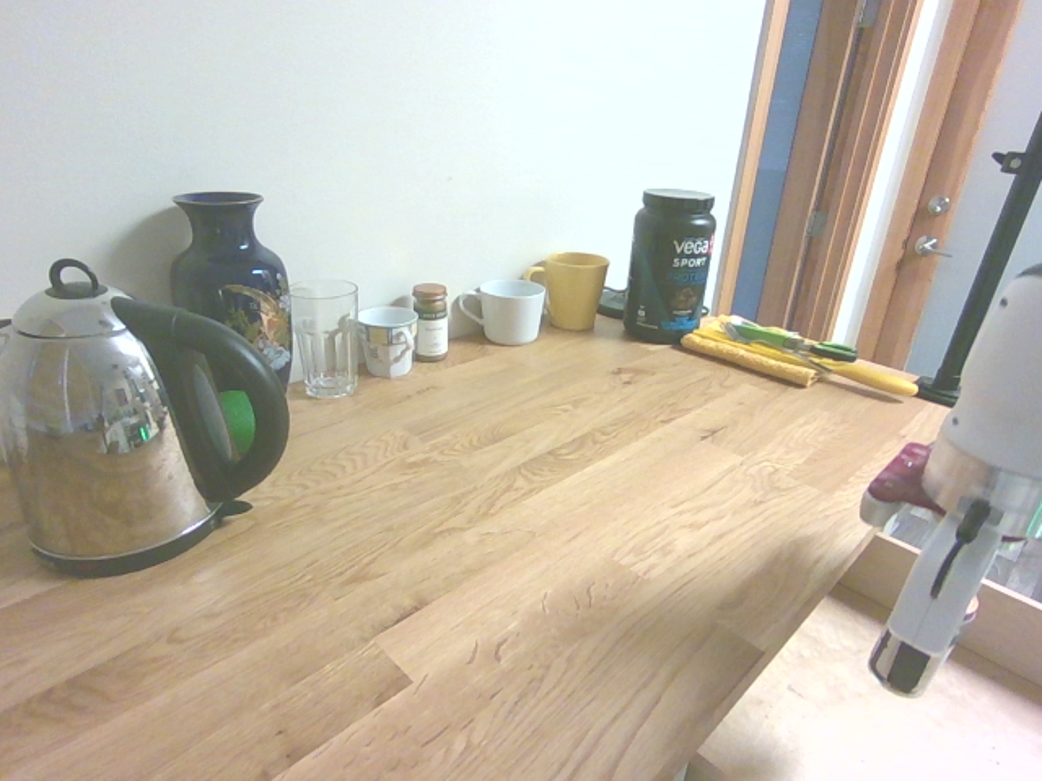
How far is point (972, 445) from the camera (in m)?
0.421
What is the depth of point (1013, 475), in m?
0.406
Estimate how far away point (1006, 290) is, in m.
0.402
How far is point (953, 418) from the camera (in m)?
0.441
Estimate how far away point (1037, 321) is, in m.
0.377
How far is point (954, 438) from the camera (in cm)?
43.3
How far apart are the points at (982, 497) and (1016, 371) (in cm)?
8.8
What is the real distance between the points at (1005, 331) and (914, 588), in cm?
17.4
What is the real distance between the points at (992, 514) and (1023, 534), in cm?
2.3
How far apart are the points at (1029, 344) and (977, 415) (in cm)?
5.8
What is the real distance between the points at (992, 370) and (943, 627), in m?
0.168
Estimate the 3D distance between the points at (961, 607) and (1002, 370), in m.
0.152
